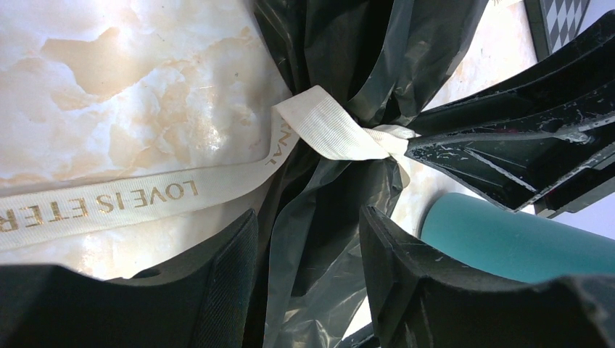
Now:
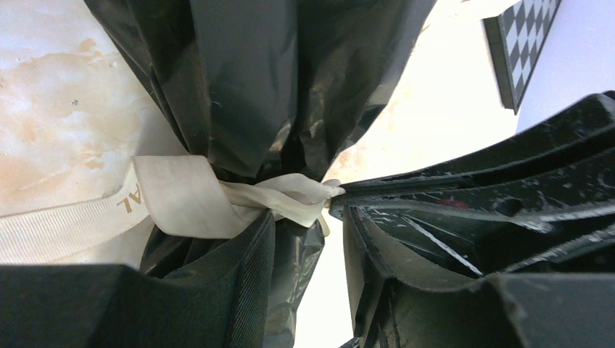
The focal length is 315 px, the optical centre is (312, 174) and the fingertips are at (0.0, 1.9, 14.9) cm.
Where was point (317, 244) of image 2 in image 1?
[399, 187]
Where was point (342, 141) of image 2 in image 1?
[429, 95]
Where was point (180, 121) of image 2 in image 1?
[313, 79]
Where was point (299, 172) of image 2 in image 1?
[396, 123]
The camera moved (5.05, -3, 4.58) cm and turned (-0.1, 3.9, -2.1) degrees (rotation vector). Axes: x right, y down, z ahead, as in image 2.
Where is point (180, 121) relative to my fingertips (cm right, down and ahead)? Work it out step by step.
In image 1: (313, 79)
Lens distortion: small
Without the rotation = (313, 79) rotated by (0.1, -3.9, 2.1) degrees = (295, 78)
Disparity in x = 295 - 180 = 115 px
Pixels from centre = 295 - 312 = -17 px
Depth = (focal length * move right - pixels from centre * move ahead) / disparity = (315 * 5.05 - (-17) * 4.58) / 115 = (1590.75 - (-77.86)) / 115 = 1668.61 / 115 = 14.5 cm
Right of the camera = (x - centre x) * depth / focal length = (180 - 312) * 14.5 / 315 = -6.1 cm
Down from the camera = (y - centre y) * depth / focal length = (121 - 174) * 14.5 / 315 = -2.4 cm
From the fingertips = (right, down, depth) - fingertips = (-6.1, -2.4, 14.5) - (0.0, 1.9, 14.9) = (-6.1, -4.3, -0.4) cm
Would the fingertips close on that exact spot? no
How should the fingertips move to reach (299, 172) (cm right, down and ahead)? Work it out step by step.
In image 1: (396, 123)
Lens distortion: small
Without the rotation = (396, 123) rotated by (0.1, -3.9, 2.1) degrees = (375, 126)
Disparity in x = 375 - 299 = 76 px
Pixels from centre = 375 - 312 = 63 px
Depth = (focal length * move right - pixels from centre * move ahead) / disparity = (315 * 5.05 - 63 * 4.58) / 76 = (1590.75 - 288.54) / 76 = 1302.21 / 76 = 17.1 cm
Right of the camera = (x - centre x) * depth / focal length = (299 - 312) * 17.1 / 315 = -0.7 cm
Down from the camera = (y - centre y) * depth / focal length = (172 - 174) * 17.1 / 315 = -0.1 cm
From the fingertips = (right, down, depth) - fingertips = (-0.7, -0.1, 17.1) - (0.0, 1.9, 14.9) = (-0.7, -2.0, 2.2) cm
Would the fingertips close on that exact spot? no
